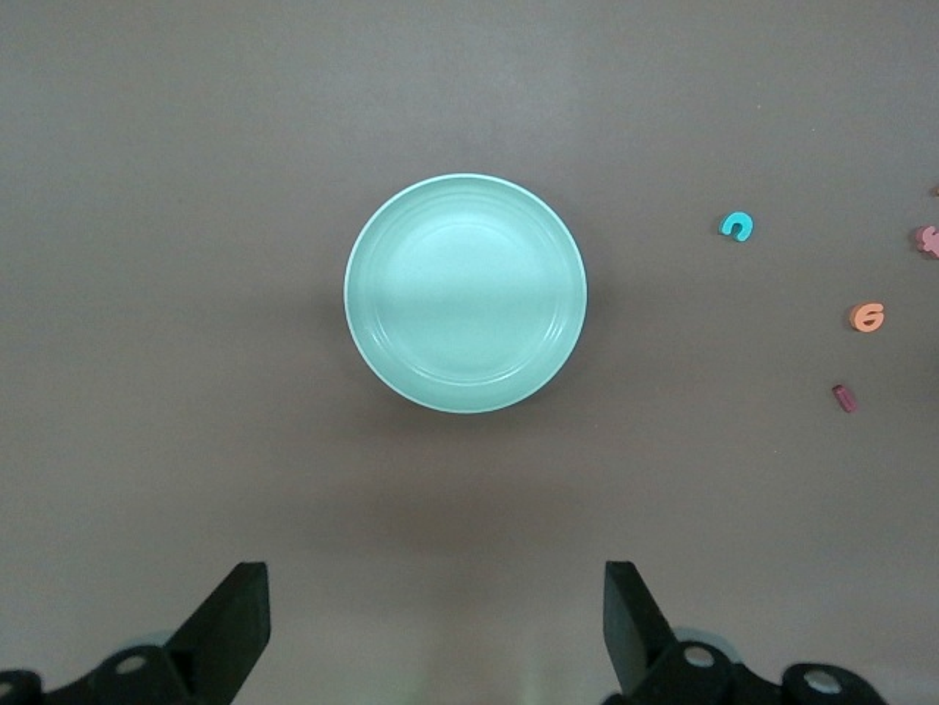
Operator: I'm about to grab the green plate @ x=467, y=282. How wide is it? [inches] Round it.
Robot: approx. 8 in
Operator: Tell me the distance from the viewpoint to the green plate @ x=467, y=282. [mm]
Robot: approx. 481 mm
